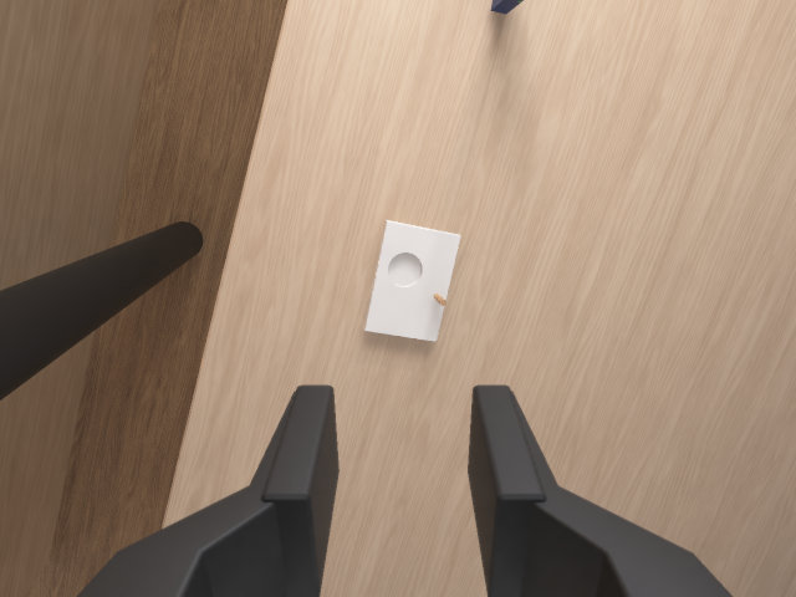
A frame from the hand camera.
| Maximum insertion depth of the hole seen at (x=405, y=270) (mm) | 5 |
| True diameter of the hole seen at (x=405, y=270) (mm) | 30 |
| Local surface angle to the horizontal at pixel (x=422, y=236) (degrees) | 0 |
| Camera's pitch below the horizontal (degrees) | 74 |
